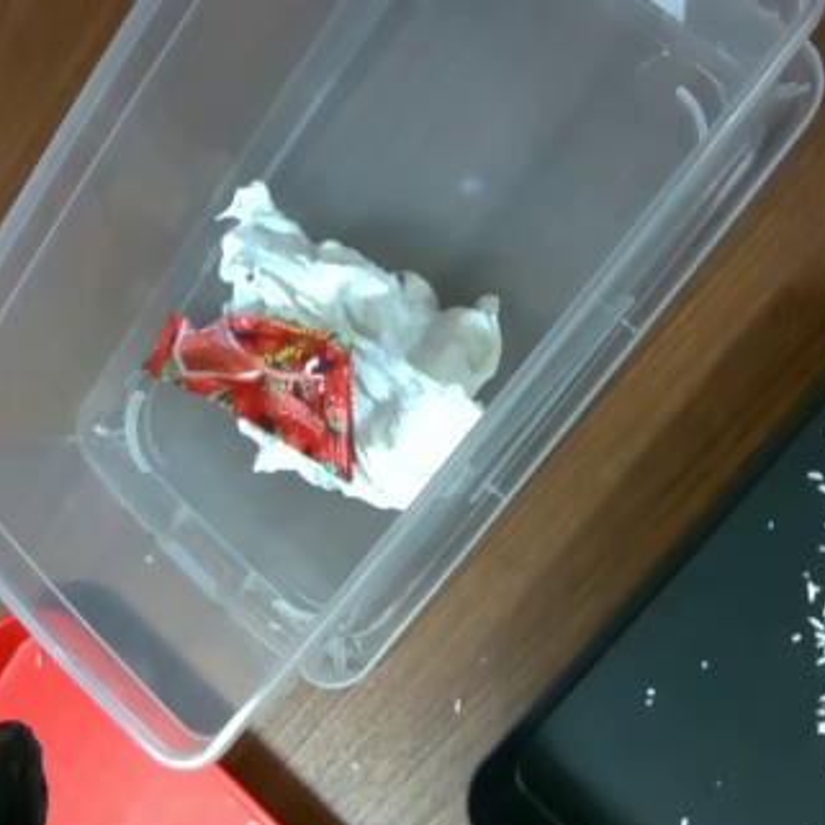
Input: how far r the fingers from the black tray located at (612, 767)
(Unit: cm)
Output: It's 26.1 centimeters.
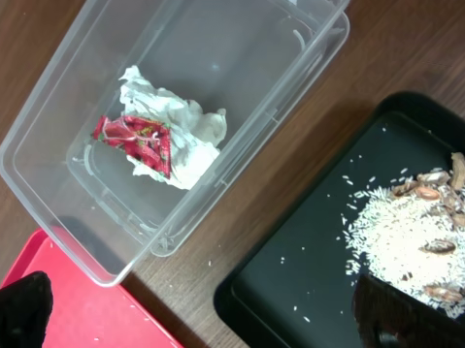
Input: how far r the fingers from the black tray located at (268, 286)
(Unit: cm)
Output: It's 26.0 centimeters.
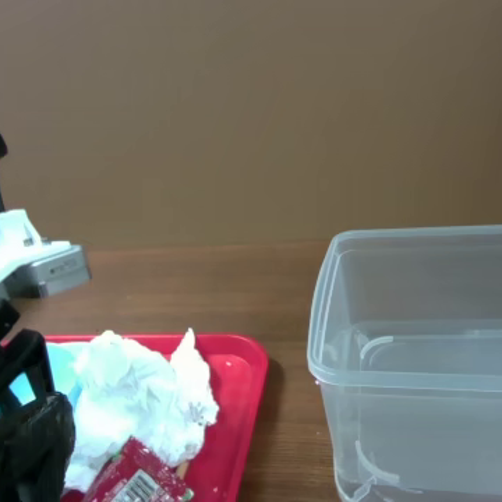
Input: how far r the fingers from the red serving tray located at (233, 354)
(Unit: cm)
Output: It's 32.9 centimeters.
